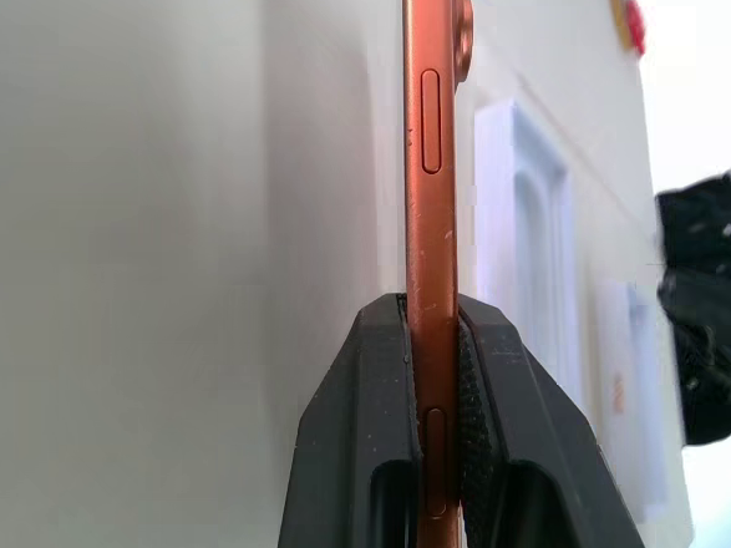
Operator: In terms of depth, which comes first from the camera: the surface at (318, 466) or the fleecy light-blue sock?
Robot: Not in frame
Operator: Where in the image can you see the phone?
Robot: (430, 217)
